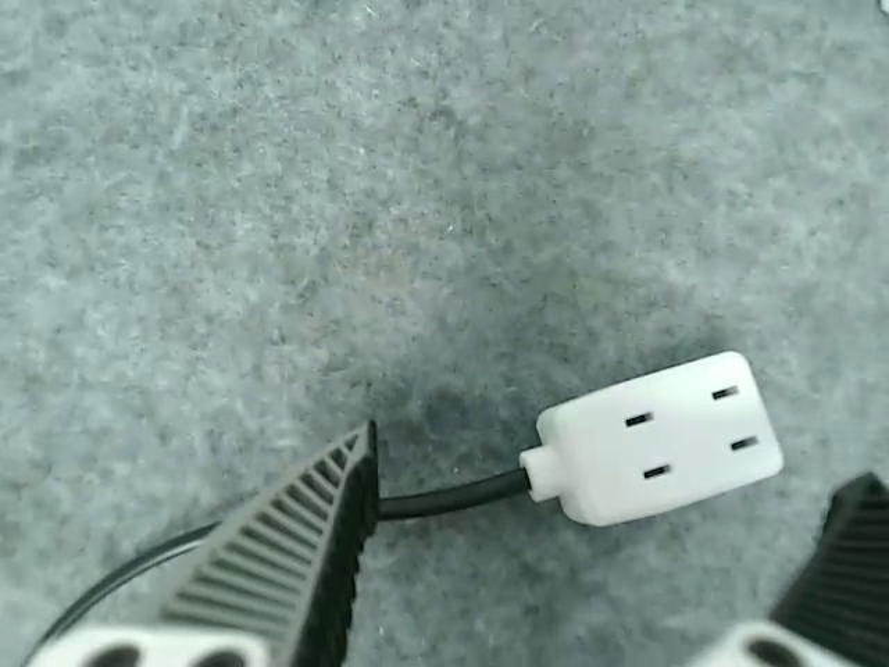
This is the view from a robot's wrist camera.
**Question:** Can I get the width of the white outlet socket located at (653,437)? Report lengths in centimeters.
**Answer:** Probably around 3.0 cm.

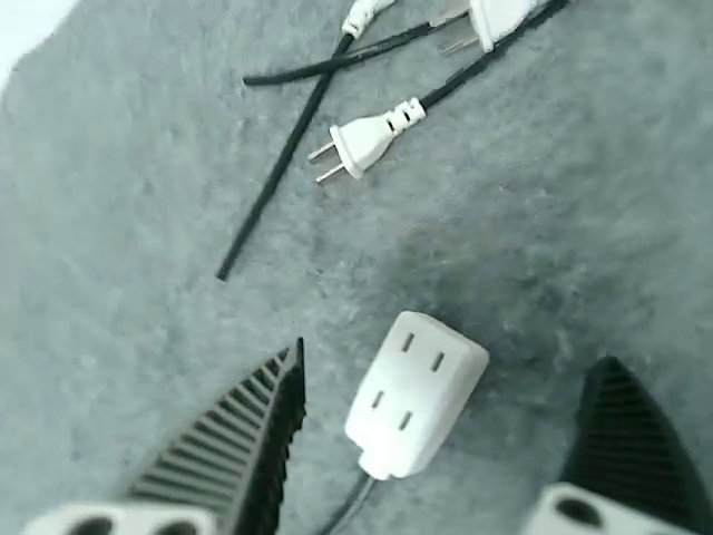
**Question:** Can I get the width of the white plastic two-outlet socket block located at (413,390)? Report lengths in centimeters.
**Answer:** Probably around 3.4 cm.

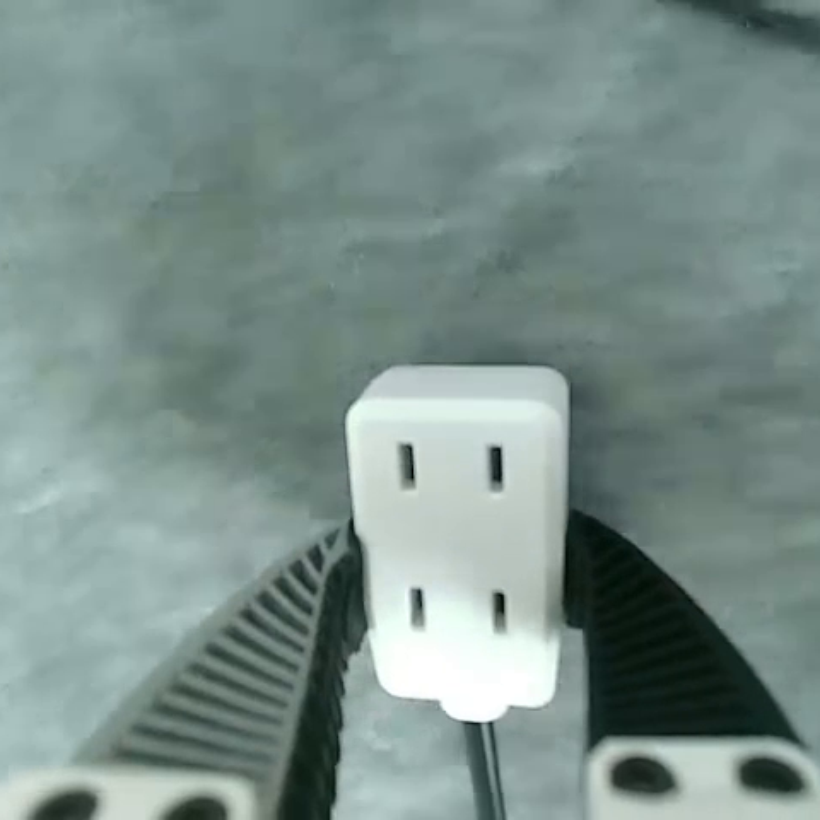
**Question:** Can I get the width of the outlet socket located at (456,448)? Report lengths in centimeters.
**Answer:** Probably around 2.9 cm.

